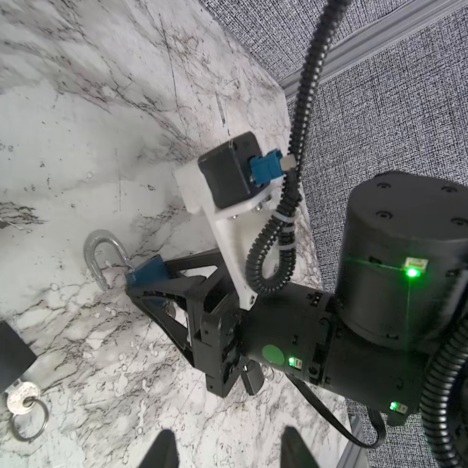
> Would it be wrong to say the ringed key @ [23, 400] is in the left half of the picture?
no
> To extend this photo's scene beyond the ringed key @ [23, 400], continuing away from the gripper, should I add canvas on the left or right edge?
left
